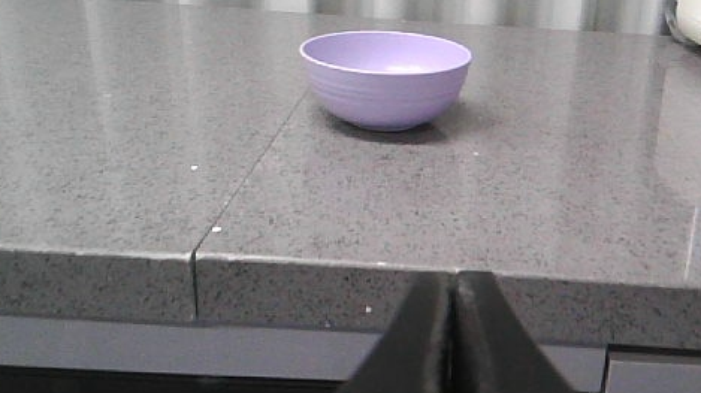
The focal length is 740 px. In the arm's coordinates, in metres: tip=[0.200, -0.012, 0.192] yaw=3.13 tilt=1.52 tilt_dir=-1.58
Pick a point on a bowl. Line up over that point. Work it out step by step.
Bowl: at (381, 81)
Spot straight below the gripper: below the picture
Error right in the picture ≈ -0.041 m
Error up in the picture ≈ 0.401 m
Picture right, in the arm's axes = (cos(yaw), sin(yaw)) = (cos(3.13), sin(3.13)) = (-1.000, 0.012)
Picture up, in the arm's axes = (-sin(yaw), cos(yaw)) = (-0.012, -1.000)
Move = error right × picture right + error up × picture up = -0.041 × (-1.000, 0.012) + 0.401 × (-0.012, -1.000) = (0.036, -0.401) m
Goal = tip + move = (0.200, -0.012) + (0.036, -0.401) = (0.236, -0.413) m
Length of the move = √(0.036² + (-0.401)²) = 0.403 m
Lined up before moving (within 0.02 m)? 0.403 ≥ 0.02, so no
